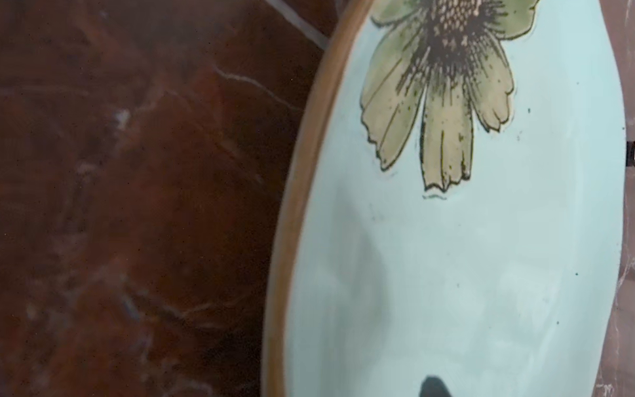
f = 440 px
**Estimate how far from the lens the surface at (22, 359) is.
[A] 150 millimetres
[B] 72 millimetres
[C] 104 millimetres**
B

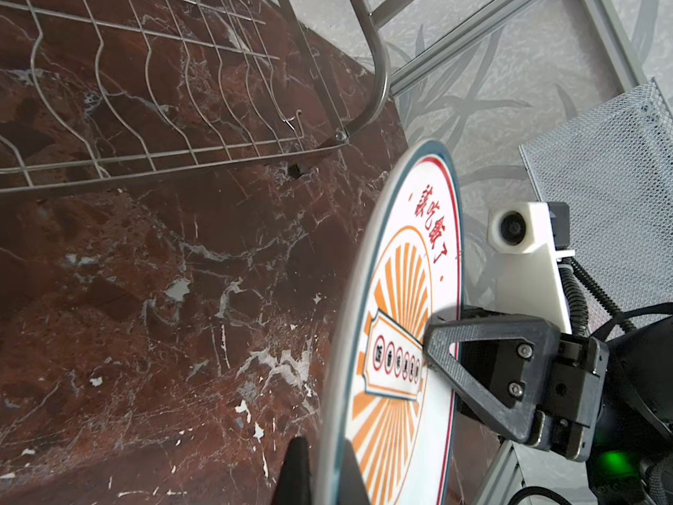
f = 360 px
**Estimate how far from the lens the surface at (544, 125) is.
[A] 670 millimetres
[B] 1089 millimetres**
A

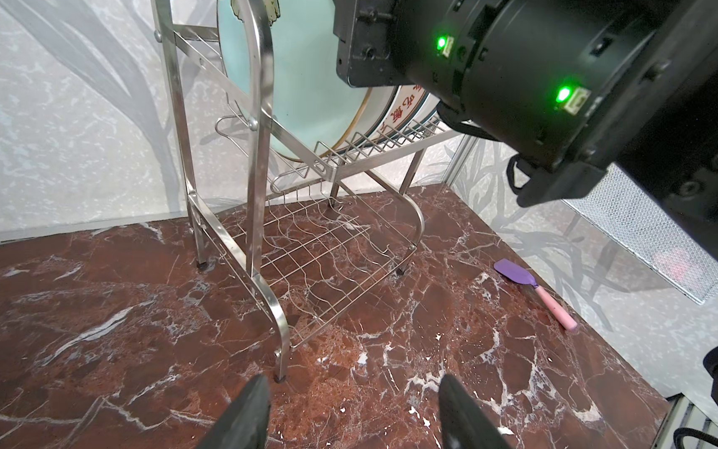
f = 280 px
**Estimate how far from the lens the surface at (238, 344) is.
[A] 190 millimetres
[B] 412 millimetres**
B

